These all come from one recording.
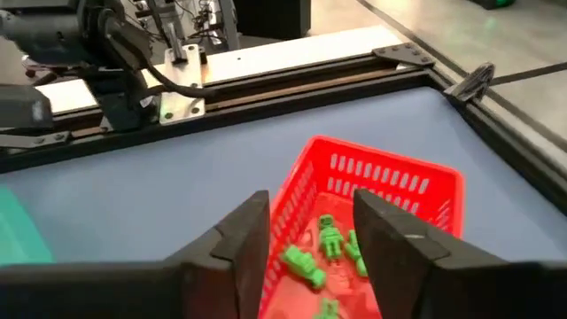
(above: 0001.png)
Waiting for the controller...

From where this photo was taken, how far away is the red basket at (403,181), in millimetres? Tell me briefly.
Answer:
Close to 222mm.
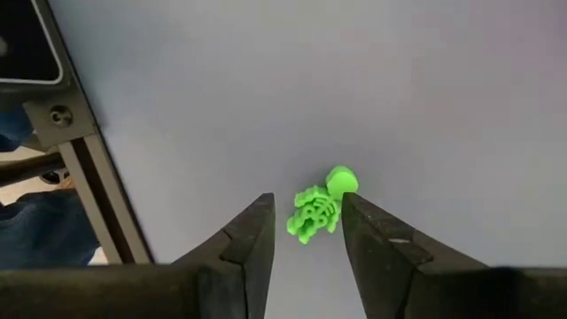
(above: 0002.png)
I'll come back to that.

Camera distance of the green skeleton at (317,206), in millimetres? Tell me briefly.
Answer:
Looks like 118mm.
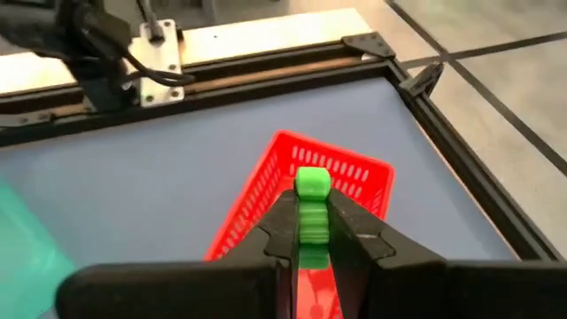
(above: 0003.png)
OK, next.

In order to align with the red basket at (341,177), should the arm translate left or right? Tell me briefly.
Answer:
Right, no doubt.
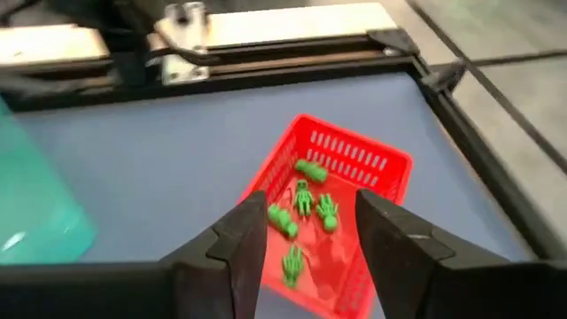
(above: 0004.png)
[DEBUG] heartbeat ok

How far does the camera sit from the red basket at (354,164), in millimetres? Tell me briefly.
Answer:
Close to 285mm.
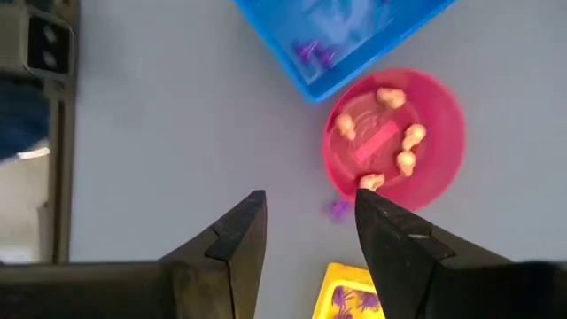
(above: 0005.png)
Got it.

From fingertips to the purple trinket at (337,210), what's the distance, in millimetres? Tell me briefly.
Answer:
roughly 181mm
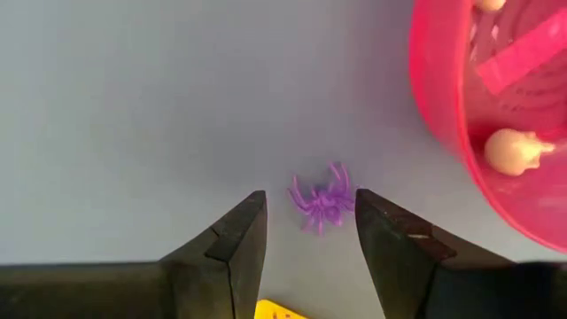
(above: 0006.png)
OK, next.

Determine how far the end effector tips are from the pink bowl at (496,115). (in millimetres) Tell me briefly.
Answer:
79mm away.
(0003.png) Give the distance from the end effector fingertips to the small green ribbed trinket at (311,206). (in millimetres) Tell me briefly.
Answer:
approx 13mm
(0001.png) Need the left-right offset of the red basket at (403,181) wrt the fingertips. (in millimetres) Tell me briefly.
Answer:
84mm to the right, approximately.
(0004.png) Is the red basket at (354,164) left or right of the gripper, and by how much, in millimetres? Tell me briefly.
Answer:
Estimate: 62mm to the right.
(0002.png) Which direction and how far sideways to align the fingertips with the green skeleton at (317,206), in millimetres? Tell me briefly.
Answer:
Roughly 4mm to the right for the green skeleton at (317,206).
